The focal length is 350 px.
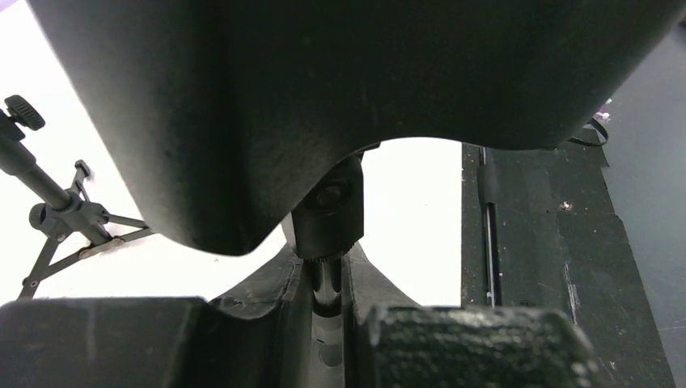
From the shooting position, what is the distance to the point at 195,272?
1.022 feet

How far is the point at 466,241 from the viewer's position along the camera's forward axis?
0.34 meters

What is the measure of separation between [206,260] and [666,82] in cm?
66.5

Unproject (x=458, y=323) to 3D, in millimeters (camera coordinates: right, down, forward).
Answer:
(11, 11, 32)

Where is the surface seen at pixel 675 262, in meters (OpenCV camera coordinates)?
(0.324, 0.062, 0.336)

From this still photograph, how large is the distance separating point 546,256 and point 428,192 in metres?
0.13

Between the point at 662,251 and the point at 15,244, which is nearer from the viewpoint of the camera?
the point at 15,244

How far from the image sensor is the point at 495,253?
0.34 m

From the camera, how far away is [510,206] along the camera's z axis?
1.201 ft

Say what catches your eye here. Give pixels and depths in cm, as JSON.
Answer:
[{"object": "small tripod stand", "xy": [65, 218], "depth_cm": 26.0}, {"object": "black plate", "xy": [550, 267], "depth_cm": 32.6}]

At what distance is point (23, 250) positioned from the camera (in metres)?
0.32

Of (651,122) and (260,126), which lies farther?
(651,122)

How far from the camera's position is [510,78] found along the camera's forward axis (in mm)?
63

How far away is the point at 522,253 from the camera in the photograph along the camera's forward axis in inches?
13.18

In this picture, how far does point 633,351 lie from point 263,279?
34.4 centimetres

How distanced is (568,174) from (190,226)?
17.34 inches

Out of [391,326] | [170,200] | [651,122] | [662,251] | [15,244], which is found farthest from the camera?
[651,122]

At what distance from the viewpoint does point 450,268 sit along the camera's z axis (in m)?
0.33
